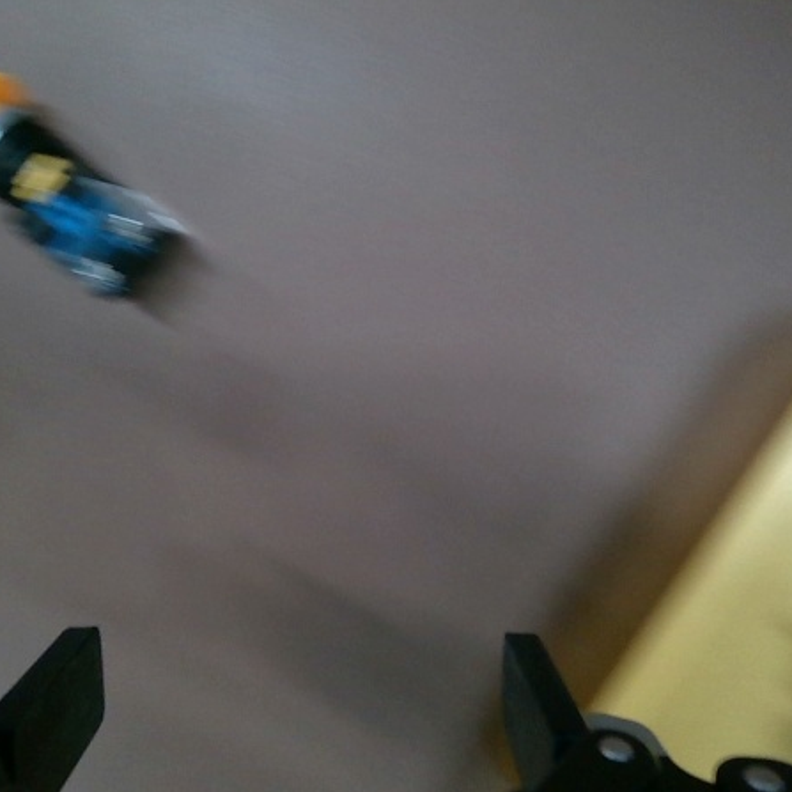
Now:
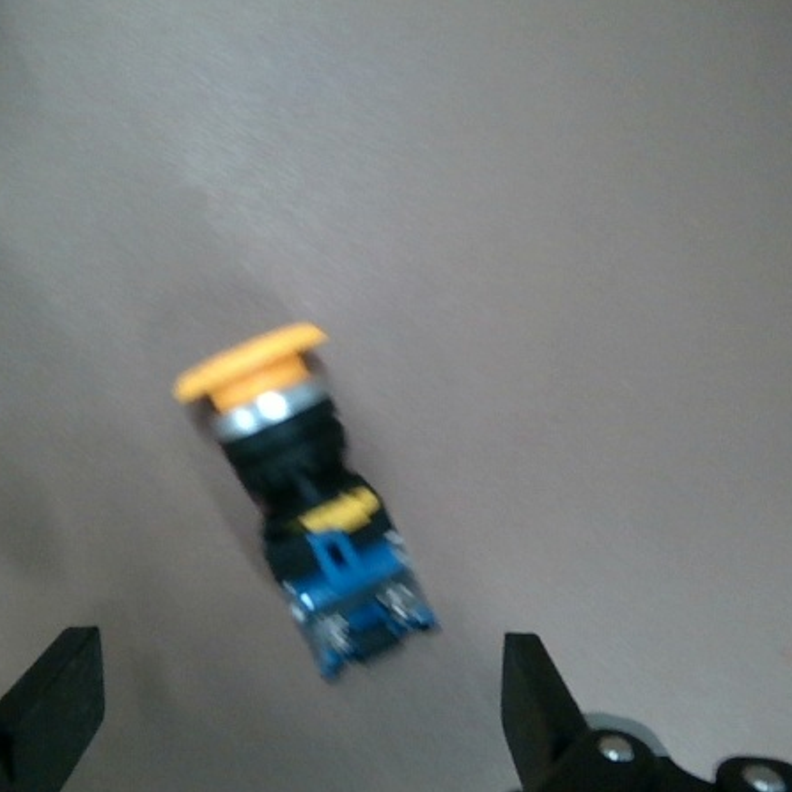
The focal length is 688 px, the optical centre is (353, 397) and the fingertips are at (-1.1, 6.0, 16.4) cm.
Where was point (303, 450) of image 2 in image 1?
[19, 153]
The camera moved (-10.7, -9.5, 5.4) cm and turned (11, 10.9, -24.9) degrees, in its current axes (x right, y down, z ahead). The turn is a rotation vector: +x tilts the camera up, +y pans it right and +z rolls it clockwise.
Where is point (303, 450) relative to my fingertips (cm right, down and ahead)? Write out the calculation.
Match in image 1: (19, 153)
Lens distortion: small
With the camera's turn undone = (19, 153) rotated by (-11, -10.9, 24.9) degrees = (-9, 127)
Disparity in y = 127 - 450 = -323 px
Pixels from centre = 127 - 397 = -270 px
Depth = (focal length * move down - pixels from centre * move ahead) / disparity = (688 * (-9.5) - (-270) * 5.4) / (-323) = (-6536 - (-1458)) / (-323) = -5078 / (-323) = 15.7 cm
Right of the camera = (x - centre x) * depth / focal length = (303 - 353) * 15.7 / 688 = -1.1 cm
Down from the camera = (y - centre y) * depth / focal length = (450 - 397) * 15.7 / 688 = 1.2 cm
From the fingertips = (right, down, depth) - fingertips = (-1.1, 1.2, 15.7) - (-1.1, 6.0, 16.4) = (0.0, -4.8, -0.7) cm
Is that point where the fingertips would close? no
